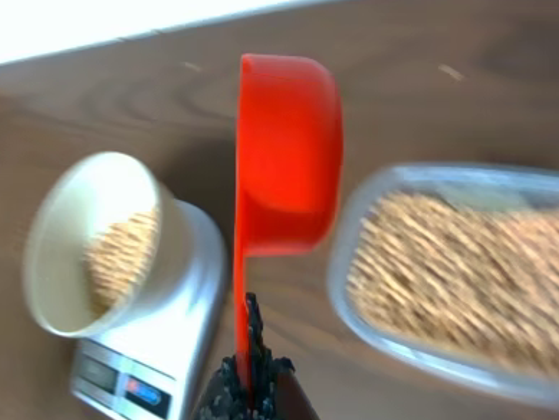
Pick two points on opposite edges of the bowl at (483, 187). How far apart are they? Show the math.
Real size ≈ 12.4 cm
Opposite edges: (478, 388), (525, 169)
Size in pixels = √((525 − 478)² + (388 − 169)²) = 224 px
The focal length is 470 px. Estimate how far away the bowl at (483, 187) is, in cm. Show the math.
Distance = focal length × real size / size in pixels = 470 × 12.4 / 224 = 26.0 cm
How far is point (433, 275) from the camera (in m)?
0.29
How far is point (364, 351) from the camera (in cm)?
35.1
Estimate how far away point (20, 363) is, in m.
0.59
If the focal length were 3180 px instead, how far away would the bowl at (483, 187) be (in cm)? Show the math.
Distance = focal length × real size / size in pixels = 3180 × 12.4 / 224 = 176.0 cm
